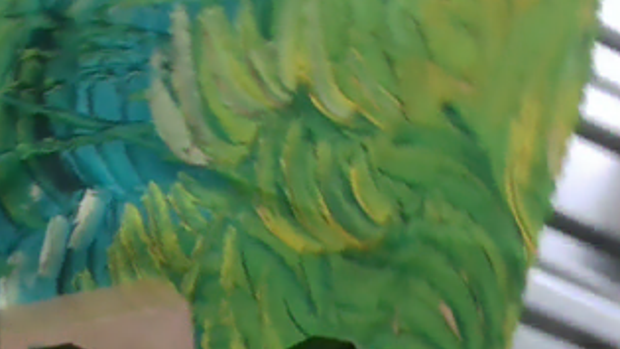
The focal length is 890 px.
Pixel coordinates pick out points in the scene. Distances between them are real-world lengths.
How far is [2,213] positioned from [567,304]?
0.750ft

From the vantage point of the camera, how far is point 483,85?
369 mm

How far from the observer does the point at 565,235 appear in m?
0.383

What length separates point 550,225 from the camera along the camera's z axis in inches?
14.99

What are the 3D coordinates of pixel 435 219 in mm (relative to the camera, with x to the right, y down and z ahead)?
(49, 17, 362)

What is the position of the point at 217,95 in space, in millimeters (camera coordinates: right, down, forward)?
(-35, -30, 333)

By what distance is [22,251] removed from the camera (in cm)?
30.7

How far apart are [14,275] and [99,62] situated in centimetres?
8.2

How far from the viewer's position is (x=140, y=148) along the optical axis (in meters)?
0.323

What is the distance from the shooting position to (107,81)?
320mm

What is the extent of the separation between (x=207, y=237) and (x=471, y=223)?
0.355 feet

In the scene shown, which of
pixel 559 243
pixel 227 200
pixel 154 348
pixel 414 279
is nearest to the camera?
pixel 154 348

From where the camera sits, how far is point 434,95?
0.362 metres

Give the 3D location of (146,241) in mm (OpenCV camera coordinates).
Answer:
(-59, 25, 321)

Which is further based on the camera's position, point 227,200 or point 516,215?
point 516,215

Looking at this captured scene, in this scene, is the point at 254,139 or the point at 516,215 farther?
the point at 516,215

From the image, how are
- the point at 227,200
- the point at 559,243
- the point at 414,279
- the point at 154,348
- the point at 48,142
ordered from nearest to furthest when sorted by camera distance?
the point at 154,348 → the point at 48,142 → the point at 227,200 → the point at 414,279 → the point at 559,243

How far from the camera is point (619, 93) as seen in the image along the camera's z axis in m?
0.391

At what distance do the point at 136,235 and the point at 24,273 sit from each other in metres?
0.042

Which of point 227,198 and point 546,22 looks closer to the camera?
point 227,198

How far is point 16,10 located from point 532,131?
8.29 inches

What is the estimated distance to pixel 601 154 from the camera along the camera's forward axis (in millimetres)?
388

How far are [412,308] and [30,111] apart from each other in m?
0.165
